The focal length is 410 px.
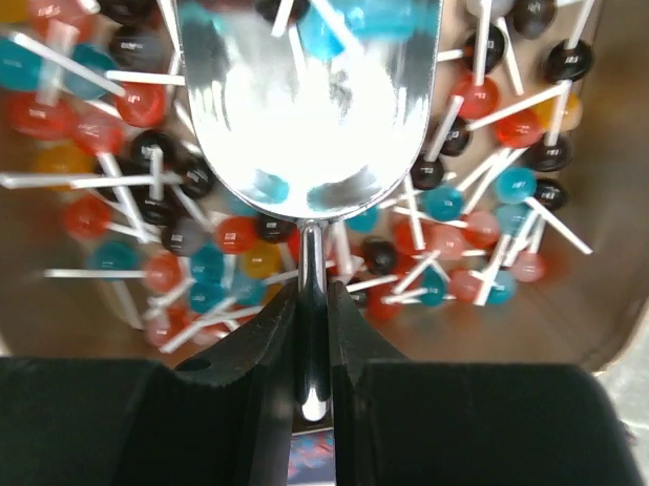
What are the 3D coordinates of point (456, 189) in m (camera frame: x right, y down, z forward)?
(0.048, -0.019, 0.149)

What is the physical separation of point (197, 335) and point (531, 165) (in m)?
0.138

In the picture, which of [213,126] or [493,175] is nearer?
[213,126]

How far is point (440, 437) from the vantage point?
30mm

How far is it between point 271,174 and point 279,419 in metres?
0.058

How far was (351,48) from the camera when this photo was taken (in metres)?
0.097

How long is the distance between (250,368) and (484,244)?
0.117m

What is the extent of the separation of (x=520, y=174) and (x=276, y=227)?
0.089 m

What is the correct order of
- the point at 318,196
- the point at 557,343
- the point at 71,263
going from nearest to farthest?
the point at 318,196 → the point at 71,263 → the point at 557,343

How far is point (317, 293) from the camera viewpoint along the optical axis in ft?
0.383

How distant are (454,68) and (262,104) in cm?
6.9

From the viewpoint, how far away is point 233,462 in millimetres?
63

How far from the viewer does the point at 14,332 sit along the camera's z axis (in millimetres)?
105

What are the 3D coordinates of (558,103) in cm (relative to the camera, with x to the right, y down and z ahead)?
(7.8, -4.7, 13.5)

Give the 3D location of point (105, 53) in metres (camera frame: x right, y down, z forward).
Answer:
(-0.059, -0.051, 0.111)

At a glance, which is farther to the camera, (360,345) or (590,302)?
(590,302)

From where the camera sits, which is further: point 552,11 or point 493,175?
point 493,175

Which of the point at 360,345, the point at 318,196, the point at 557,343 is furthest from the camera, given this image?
the point at 557,343

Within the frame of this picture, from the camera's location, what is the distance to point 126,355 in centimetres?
15.1

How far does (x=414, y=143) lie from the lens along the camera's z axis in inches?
4.08

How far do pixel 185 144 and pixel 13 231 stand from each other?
51 millimetres

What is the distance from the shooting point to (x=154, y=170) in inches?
4.95

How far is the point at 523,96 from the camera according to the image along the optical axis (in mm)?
137
